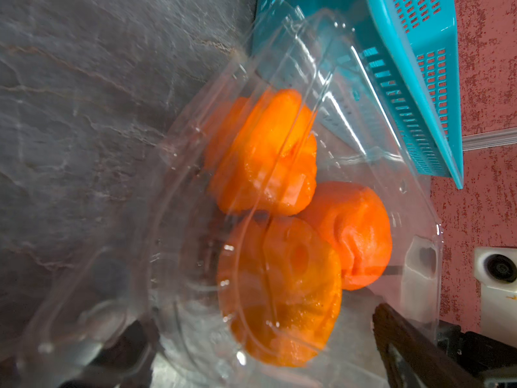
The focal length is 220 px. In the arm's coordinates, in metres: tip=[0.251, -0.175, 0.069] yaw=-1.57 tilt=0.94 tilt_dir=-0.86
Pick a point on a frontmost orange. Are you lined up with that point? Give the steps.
Frontmost orange: pixel (263, 154)
Going straight down, the gripper lands at: (201, 284)
Gap right in the picture ~ 0.010 m
Gap up in the picture ~ 0.071 m
Picture right, in the arm's axes = (cos(yaw), sin(yaw)) = (cos(-1.57), sin(-1.57)) = (0.001, -1.000)
Picture up, in the arm's axes = (-sin(yaw), cos(yaw)) = (1.000, 0.001)
Move = gap right * picture right + gap up * picture up = 0.010 * (0.001, -1.000) + 0.071 * (1.000, 0.001) = (0.071, -0.010) m
New position = tip + move = (0.251, -0.175) + (0.071, -0.010) = (0.322, -0.185) m
Distance to move = sqrt(0.071**2 + (-0.010)**2) = 0.072 m
Lined up (within 0.02 m)? 0.072 >= 0.02, so no
